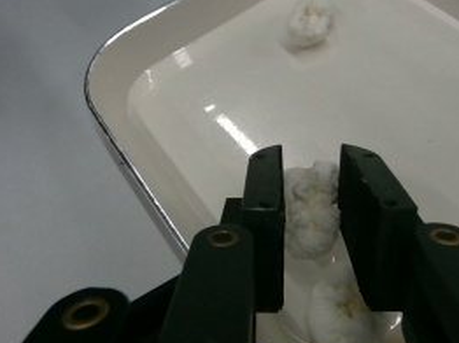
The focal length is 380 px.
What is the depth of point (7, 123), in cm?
15.5
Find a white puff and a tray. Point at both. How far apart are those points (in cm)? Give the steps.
White puff: at (309, 23), depth ~ 15.3 cm
Tray: at (451, 79), depth ~ 14.6 cm
Difference across the image ~ 5.9 cm
Depth difference = 15.3 - 14.6 = 0.7 cm
Straight-line distance = sqrt(difference across the image**2 + depth difference**2) = sqrt(5.9**2 + 0.7**2) = 5.9 cm
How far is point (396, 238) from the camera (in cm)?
7.0
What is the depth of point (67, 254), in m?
0.125
